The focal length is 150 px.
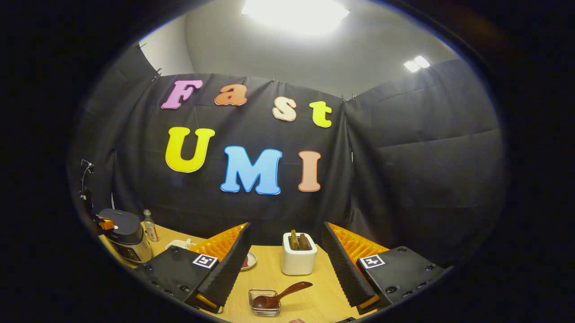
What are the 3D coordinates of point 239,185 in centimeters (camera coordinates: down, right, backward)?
(15.4, -30.5, -86.0)

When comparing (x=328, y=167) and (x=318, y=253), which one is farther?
(x=328, y=167)

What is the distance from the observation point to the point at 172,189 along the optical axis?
0.684 meters

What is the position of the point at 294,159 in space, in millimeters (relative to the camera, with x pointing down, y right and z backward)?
(-32, 41, -1013)

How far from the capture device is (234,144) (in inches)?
34.90

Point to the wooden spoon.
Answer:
(281, 294)

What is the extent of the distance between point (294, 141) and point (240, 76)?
2.804 feet

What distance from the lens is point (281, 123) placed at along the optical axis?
103.6 cm

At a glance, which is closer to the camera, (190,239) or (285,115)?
(190,239)

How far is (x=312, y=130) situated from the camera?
44.21 inches

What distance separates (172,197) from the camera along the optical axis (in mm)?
677

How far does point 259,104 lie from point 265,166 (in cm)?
54.9

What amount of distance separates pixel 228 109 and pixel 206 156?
0.424 metres

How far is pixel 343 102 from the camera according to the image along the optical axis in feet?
4.286

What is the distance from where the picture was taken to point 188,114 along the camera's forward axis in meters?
0.803

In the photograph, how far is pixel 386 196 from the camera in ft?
2.355

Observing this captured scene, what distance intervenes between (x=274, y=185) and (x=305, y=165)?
0.903 feet

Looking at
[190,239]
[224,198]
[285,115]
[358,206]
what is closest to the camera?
[190,239]
